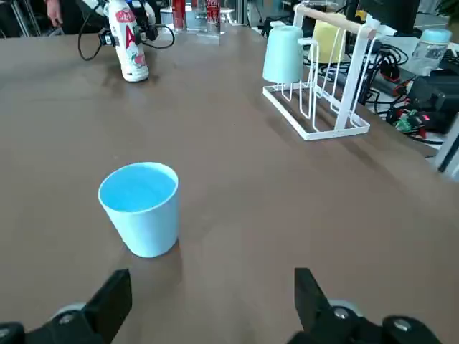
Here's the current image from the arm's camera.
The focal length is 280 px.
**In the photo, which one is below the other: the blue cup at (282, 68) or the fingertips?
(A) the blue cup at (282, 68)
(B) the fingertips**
(B)

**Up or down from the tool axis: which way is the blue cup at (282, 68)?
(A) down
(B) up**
(B)

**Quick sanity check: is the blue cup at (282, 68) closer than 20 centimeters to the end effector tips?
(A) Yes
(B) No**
(B)

